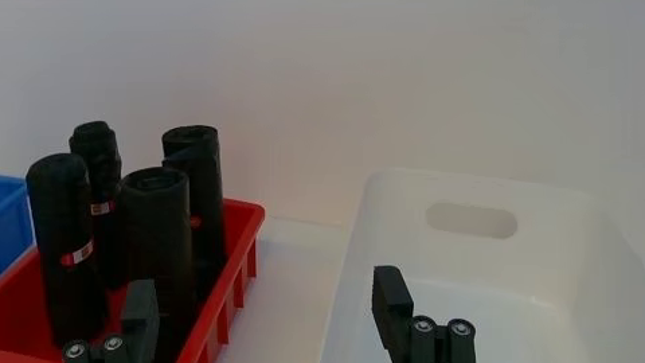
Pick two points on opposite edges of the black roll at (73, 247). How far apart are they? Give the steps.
Actual size ≈ 3.9 cm
Endpoints: (39, 253), (92, 244)
Size in pixels = sqrt((92 - 39)^2 + (253 - 244)^2) = 54 px
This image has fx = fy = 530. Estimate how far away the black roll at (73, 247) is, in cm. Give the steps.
Depth = focal length * actual size / size in pixels = 530 * 3.9 / 54 = 38.3 cm
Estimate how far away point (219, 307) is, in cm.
38.3
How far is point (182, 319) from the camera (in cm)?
39.2
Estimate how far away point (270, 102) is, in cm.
57.4
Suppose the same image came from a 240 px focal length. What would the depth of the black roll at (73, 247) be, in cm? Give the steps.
Depth = focal length * actual size / size in pixels = 240 * 3.9 / 54 = 17.3 cm
